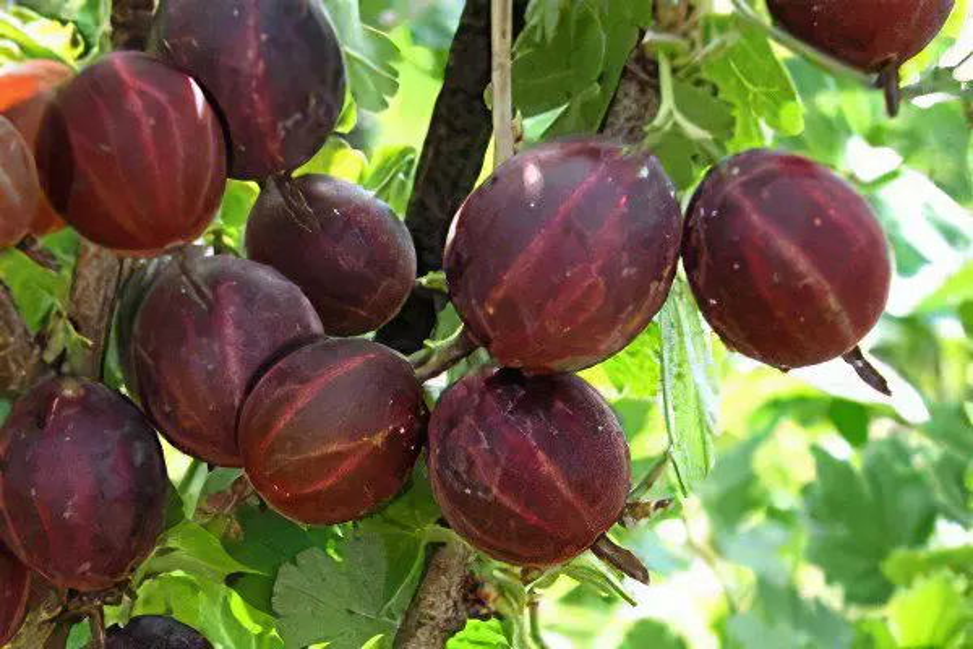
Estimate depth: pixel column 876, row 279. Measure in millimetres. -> 168 mm.
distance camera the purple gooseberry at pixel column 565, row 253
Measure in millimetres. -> 164 mm.
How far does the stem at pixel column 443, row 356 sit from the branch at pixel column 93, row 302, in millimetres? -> 33 mm.
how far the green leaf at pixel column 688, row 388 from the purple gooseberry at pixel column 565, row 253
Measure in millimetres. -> 36 mm.
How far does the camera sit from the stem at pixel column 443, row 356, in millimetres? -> 185 mm.
